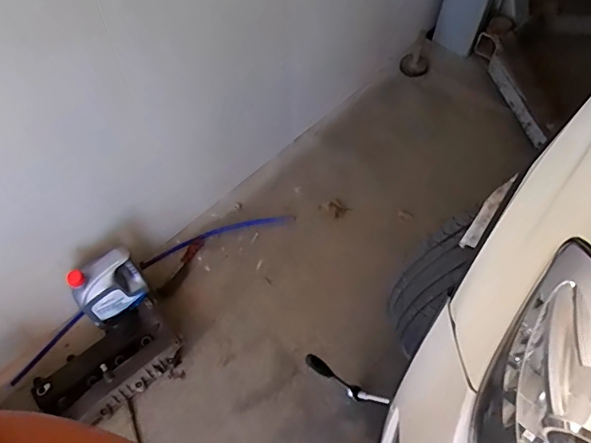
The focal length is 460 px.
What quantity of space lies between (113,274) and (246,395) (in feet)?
1.77

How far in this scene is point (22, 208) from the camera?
119.0cm

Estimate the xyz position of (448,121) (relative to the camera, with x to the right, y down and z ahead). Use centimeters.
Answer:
(76.4, -50.2, 238.3)

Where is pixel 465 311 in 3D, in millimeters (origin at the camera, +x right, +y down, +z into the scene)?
(241, 128, 679)

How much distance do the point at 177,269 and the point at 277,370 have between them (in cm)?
49.6

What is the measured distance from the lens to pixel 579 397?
46.4cm

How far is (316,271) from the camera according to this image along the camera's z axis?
1.58 meters

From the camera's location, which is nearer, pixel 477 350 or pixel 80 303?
pixel 477 350

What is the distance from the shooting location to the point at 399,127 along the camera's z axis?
7.212ft

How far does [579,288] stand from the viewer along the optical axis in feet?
1.66

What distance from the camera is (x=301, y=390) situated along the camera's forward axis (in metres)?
1.37

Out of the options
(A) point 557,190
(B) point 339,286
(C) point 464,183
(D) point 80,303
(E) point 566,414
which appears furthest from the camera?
(C) point 464,183

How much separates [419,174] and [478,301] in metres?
1.56

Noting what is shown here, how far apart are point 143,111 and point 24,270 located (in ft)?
2.02

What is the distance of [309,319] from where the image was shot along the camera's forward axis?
1.49 metres

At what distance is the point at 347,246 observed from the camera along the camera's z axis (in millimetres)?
1634

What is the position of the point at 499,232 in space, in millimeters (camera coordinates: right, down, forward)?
(307, 16, 725)

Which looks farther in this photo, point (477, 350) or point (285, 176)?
point (285, 176)

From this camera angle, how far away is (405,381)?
811mm

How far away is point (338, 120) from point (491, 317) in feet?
5.04

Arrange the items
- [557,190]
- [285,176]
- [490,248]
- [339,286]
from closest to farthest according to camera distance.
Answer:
[557,190] → [490,248] → [339,286] → [285,176]

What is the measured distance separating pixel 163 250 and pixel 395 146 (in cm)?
115.3

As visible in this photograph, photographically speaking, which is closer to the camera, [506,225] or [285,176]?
[506,225]
